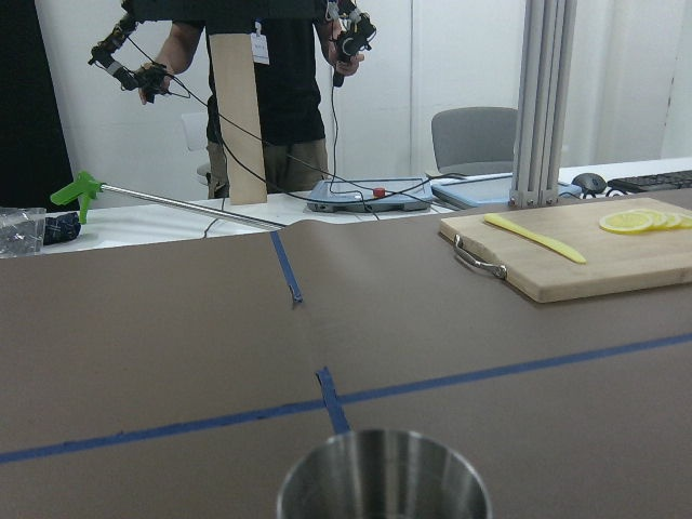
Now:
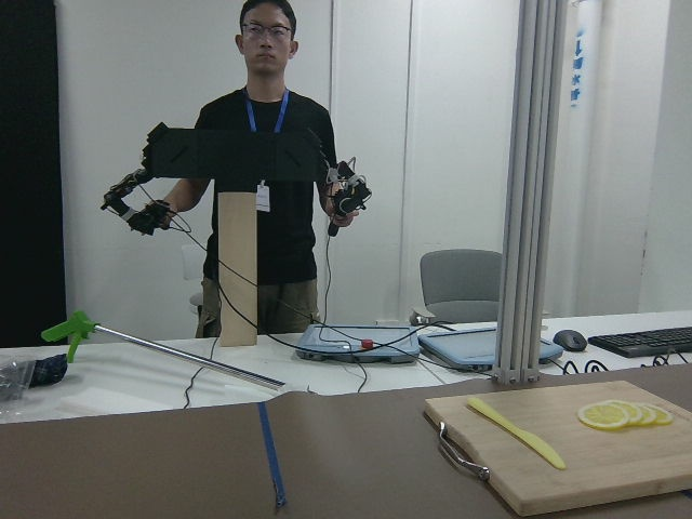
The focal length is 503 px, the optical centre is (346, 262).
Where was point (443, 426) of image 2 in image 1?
[459, 238]
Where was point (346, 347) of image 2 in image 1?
[358, 197]
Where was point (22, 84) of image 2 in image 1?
out of view
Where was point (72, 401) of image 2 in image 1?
hidden
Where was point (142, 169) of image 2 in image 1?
[124, 14]
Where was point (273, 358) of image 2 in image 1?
[284, 212]
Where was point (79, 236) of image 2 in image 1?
[76, 112]
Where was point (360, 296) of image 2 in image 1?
[370, 164]
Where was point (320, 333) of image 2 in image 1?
[331, 187]
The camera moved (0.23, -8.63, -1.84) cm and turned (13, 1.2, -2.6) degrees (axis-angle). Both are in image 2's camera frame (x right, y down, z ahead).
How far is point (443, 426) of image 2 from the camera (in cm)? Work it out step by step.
Match in image 1: (459, 238)
Lens distortion: small
With the camera's turn undone = (459, 238) rotated by (-13, -1.2, 2.6) degrees = (448, 358)
Disparity in y = 358 - 426 = -68 px
Pixels from centre = 358 - 262 = 96 px
Depth = (focal length * move down - pixels from centre * move ahead) / disparity = (503 * (-8.63) - 96 * (-1.84)) / (-68) = (-4340.89 - (-176.64)) / (-68) = -4164.25 / (-68) = 61.2 cm
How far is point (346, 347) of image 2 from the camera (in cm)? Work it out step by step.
Match in image 1: (358, 197)
Lens distortion: small
With the camera's turn undone = (358, 197) rotated by (-13, -1.2, 2.6) degrees = (348, 312)
Disparity in y = 312 - 347 = -35 px
Pixels from centre = 312 - 262 = 50 px
Depth = (focal length * move down - pixels from centre * move ahead) / disparity = (503 * (-8.63) - 50 * (-1.84)) / (-35) = (-4340.89 - (-92)) / (-35) = -4248.89 / (-35) = 121.4 cm
